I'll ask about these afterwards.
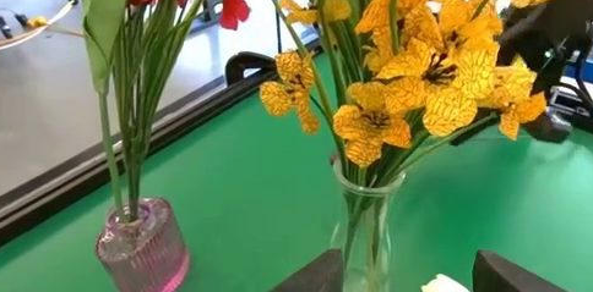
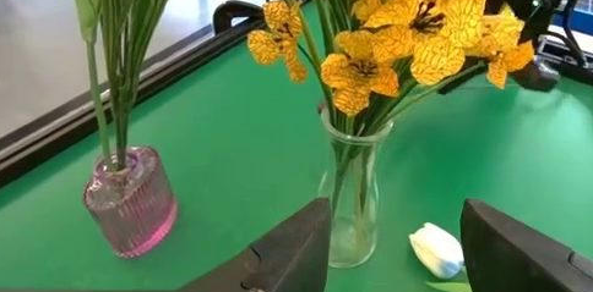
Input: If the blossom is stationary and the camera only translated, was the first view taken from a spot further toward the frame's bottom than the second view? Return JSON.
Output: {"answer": "no"}
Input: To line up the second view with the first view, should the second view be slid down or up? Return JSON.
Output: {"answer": "down"}
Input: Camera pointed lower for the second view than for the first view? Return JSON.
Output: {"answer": "yes"}
